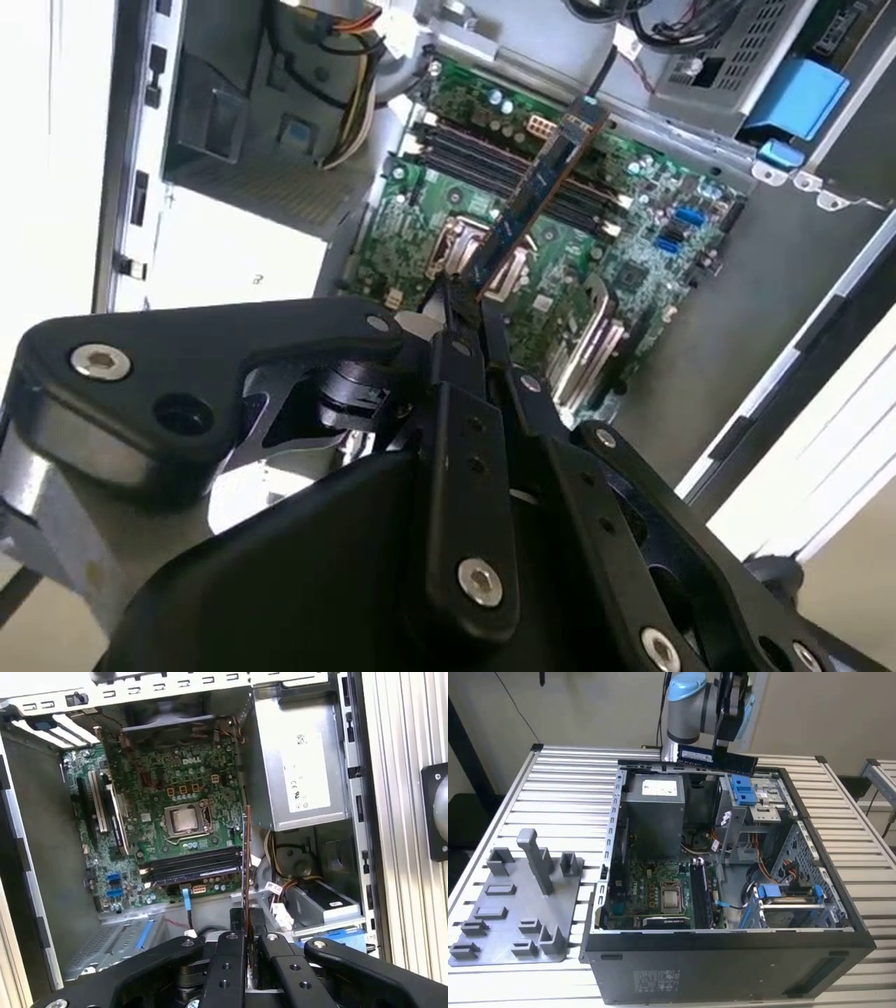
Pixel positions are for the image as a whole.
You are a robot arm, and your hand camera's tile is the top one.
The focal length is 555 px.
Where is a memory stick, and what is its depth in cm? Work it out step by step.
Location: (538, 191)
Endpoints: (470, 286), (595, 101)
Apparent span = sqrt((595 - 470)**2 + (286 - 101)**2) = 223 px
Real span ~ 6.3 cm
Distance = focal length * real span / apparent span = 555 * 6.3 / 223 = 15.7 cm
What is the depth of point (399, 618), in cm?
6.3
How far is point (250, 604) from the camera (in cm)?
5.6
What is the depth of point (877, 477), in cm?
53.7
